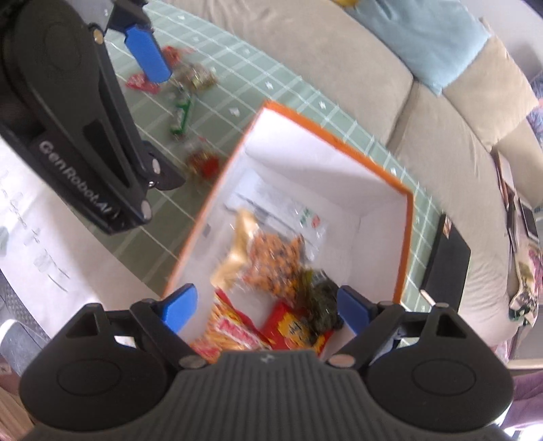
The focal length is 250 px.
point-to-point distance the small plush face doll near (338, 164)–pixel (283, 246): Not in the image.
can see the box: YES.
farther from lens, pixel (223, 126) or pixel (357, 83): Pixel (357, 83).
